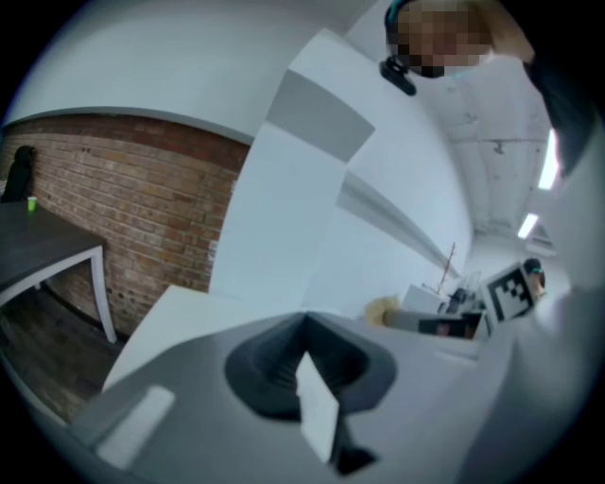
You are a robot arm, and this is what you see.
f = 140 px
- If you stretched a string from the scrubber at column 383, row 310 straight to point column 389, row 200, how long would it be? Answer in inches. Round it. Tell me briefly.
- Straight line: 33 inches.
- If you stretched a string from point column 421, row 212 straight to point column 301, row 340, how long would it be? Answer in inches. Round it. Tell me briefly.
- Straight line: 55 inches.
- If you stretched a string from point column 367, row 169 straight to point column 267, row 222, how long would it be? Answer in inches. Round it. Tell me briefly.
- Straight line: 24 inches.
- If you stretched a string from point column 354, row 261 straight to point column 187, row 214, how long would it be? Answer in inches. Round it. Tell me briefly.
- Straight line: 41 inches.
- Give me the depth of point column 187, row 214. Answer in inches. Round it. Answer in a sentence.
- I'd estimate 22 inches.
- What distance separates the scrubber at column 383, row 310 from the camera? Answer in inches. Round it. Tell me briefly.
- 7 inches or so.
- Compute the depth of point column 354, row 261 in camera coordinates. Answer in inches. Round it. Answer in a sentence.
- The camera is 39 inches from point column 354, row 261.
